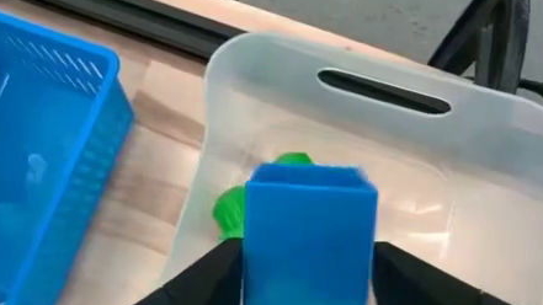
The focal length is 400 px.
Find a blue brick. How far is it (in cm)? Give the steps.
Location: (309, 241)
Endpoints: (243, 266), (371, 270)
Apparent span = sqrt((371 - 243)**2 + (270 - 266)**2) = 128 px
Physical span ~ 3.0 cm
Distance = focal length * physical span / apparent span = 400 * 3.0 / 128 = 9.4 cm
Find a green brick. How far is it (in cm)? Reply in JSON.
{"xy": [230, 205], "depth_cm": 19.7}
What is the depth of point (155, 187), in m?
0.236
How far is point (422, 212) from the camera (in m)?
0.219
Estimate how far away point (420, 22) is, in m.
1.134
